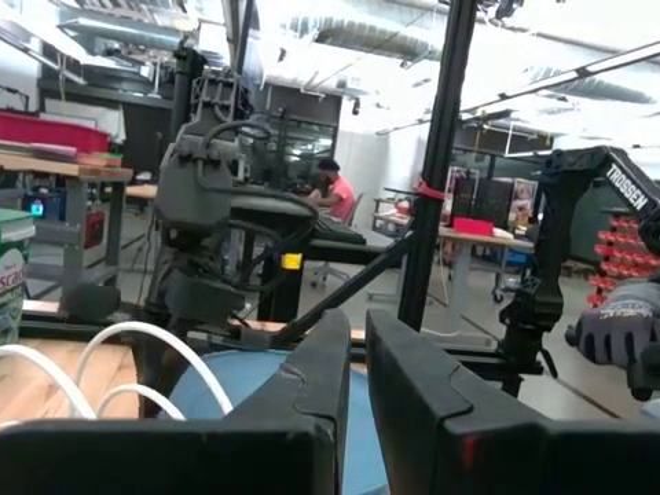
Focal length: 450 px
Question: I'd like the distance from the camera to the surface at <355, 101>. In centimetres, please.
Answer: That's 542.1 cm.

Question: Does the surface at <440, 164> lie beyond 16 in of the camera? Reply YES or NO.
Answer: YES

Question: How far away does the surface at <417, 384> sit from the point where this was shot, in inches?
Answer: Around 2.7 in.

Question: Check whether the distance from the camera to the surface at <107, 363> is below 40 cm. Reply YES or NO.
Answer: NO

